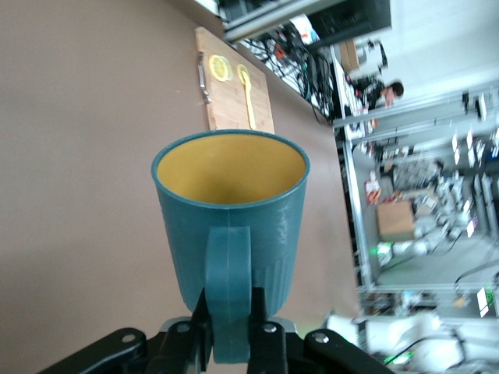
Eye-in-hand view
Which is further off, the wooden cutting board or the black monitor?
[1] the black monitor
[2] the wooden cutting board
1
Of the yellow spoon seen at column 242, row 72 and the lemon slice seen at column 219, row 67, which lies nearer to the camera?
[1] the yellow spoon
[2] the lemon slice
2
